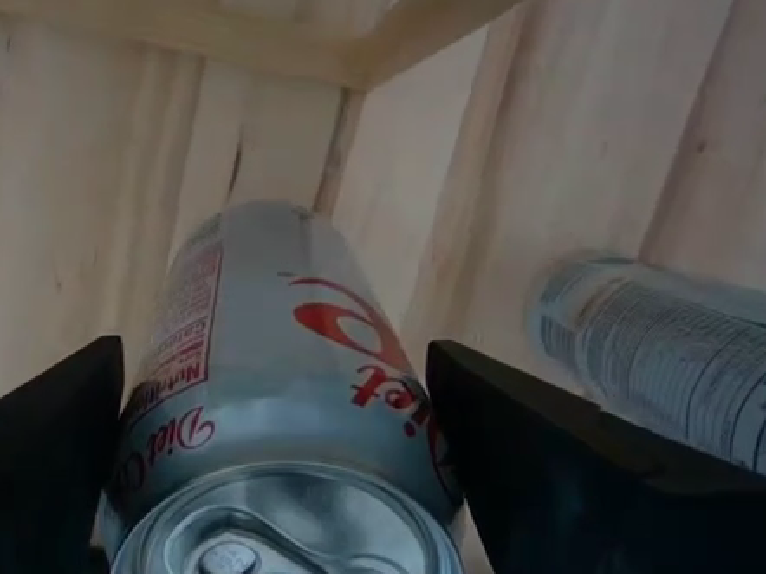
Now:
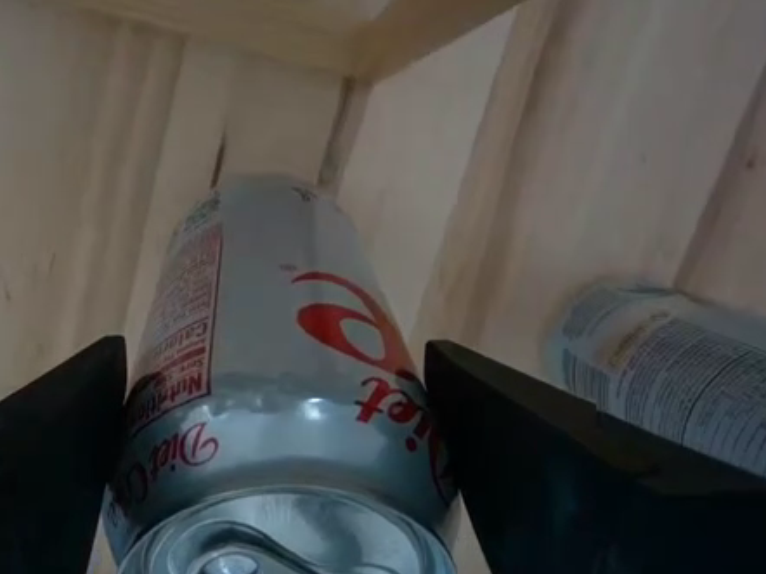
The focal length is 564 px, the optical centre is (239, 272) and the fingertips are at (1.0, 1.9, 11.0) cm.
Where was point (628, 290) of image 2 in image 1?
[595, 261]
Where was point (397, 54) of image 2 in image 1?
[386, 67]
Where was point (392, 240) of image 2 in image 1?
[387, 227]
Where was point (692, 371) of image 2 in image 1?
[636, 323]
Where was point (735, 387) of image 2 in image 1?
[666, 332]
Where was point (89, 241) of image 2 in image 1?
[126, 237]
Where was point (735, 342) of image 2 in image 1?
[678, 299]
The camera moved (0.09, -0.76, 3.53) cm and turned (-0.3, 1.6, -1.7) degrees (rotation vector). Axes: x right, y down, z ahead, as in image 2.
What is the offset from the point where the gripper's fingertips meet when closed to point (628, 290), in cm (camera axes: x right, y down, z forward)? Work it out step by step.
In image 1: (595, 261)
Lens distortion: small
With the camera's turn undone = (595, 261) rotated by (0.3, -1.6, 1.7) degrees = (574, 268)
Shift in x = 574 - 628 = -54 px
Pixels from centre = 574 - 239 = 335 px
Depth = (focal length · move right - pixels from centre · move ahead) / shift = (564 · 0.09 - 335 · 3.53) / (-54) = (50.76 - 1182.55) / (-54) = -1131.79 / (-54) = 21.0 cm
Right of the camera ≈ 14.7 cm
Down from the camera ≈ 0.7 cm
Offset = (right, down, depth) - fingertips = (14.7, 0.7, 21.0) - (1.0, 1.9, 11.0) = (13.7, -1.2, 10.0) cm
Between the fingers? no
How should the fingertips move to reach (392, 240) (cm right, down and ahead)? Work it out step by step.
In image 1: (387, 227)
Lens distortion: small
With the camera's turn undone = (387, 227) rotated by (0.3, -1.6, 1.7) degrees = (372, 228)
Shift in x = 372 - 392 = -20 px
Pixels from centre = 372 - 239 = 133 px
Depth = (focal length · move right - pixels from centre · move ahead) / shift = (564 · 0.09 - 133 · 3.53) / (-20) = (50.76 - 469.49) / (-20) = -418.73 / (-20) = 20.9 cm
Right of the camera = (x - centre x) · depth / focal length = (392 - 239) · 20.9 / 564 = 5.7 cm
Down from the camera = (y - centre y) · depth / focal length = (240 - 272) · 20.9 / 564 = -1.2 cm
Offset = (right, down, depth) - fingertips = (5.7, -1.2, 20.9) - (1.0, 1.9, 11.0) = (4.7, -3.1, 9.9) cm
Between the fingers? no
